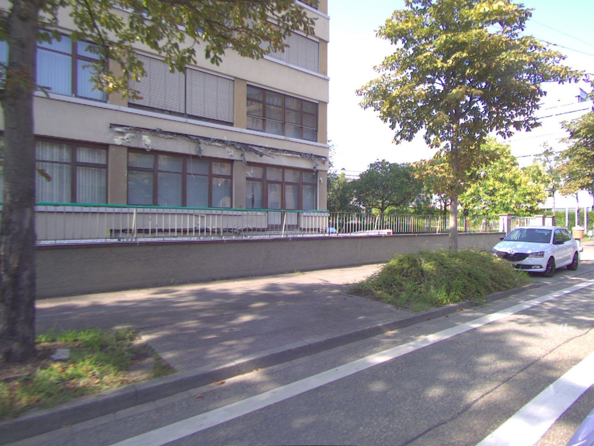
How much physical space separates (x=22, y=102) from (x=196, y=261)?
5.56 meters

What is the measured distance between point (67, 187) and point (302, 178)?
39.1 feet

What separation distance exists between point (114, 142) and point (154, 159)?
1812 millimetres

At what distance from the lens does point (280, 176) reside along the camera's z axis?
21818mm

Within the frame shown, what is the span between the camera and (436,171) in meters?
8.21

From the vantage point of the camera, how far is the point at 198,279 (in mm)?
8911

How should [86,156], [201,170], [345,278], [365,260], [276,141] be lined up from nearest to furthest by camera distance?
[345,278]
[365,260]
[86,156]
[201,170]
[276,141]

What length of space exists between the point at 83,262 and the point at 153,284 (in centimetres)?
142

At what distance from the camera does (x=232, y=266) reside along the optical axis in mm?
9435

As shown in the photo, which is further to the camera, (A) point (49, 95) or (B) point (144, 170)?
(B) point (144, 170)

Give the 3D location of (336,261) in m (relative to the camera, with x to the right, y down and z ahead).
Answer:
(1.26, 1.16, 11.61)

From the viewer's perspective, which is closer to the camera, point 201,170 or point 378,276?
point 378,276

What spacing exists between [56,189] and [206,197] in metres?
6.28

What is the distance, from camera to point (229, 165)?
19.8m

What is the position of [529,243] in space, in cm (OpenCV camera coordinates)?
(699, 60, 1076)

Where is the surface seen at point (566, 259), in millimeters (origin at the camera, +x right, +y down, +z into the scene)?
(8596, 1127, 11340)

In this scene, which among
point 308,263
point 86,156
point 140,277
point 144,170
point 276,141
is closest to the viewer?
point 140,277

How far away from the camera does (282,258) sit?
10354 mm

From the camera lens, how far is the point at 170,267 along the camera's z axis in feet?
27.9

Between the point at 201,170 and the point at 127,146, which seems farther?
the point at 201,170

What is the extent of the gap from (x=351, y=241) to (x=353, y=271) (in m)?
1.58

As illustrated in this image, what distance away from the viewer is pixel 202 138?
60.2ft

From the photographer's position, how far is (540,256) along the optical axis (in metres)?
10.3
